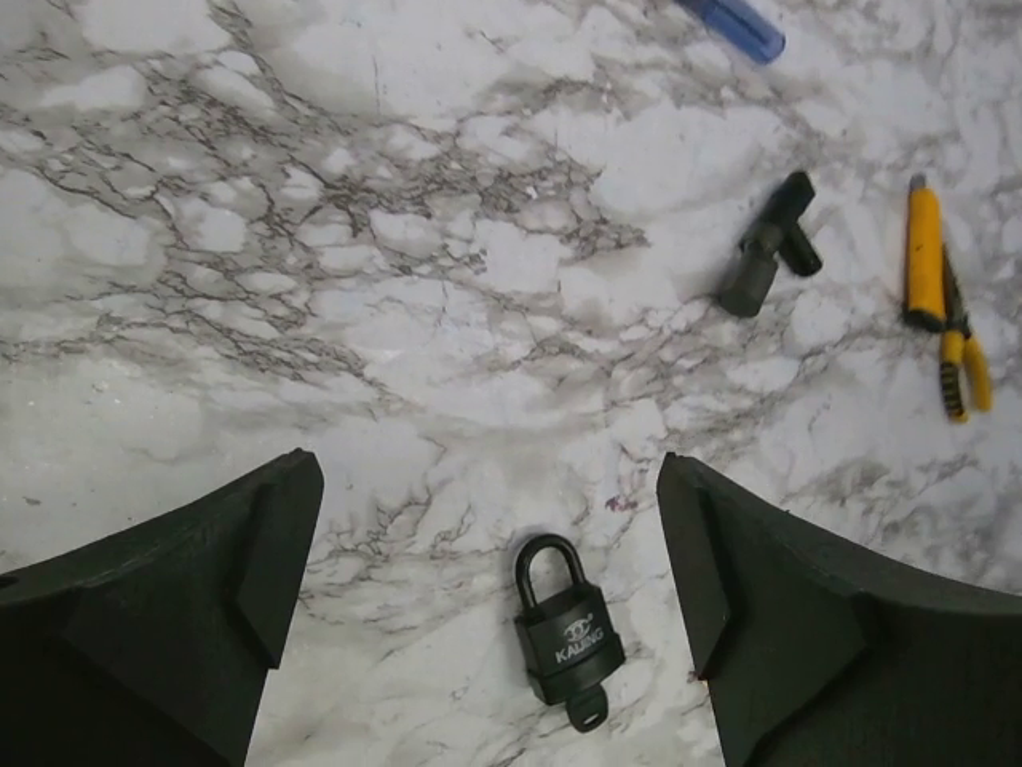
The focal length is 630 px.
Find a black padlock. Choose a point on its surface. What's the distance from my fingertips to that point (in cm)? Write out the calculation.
Where the fingertips would meet: pixel (488, 470), depth ≈ 14.9 cm
Black padlock: pixel (572, 647), depth ≈ 34.8 cm
Forward = object depth − fingertip depth = 34.8 − 14.9 = 19.9 cm
Right of the fingertips ≈ 3.8 cm
Down from the fingertips ≈ 12.4 cm
Distance = √(forward² + right² + down²) = √(19.9² + 3.8² + 12.4²) = 23.8 cm
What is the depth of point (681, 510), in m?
0.136
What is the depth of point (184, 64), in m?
0.284
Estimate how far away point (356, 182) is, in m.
0.321
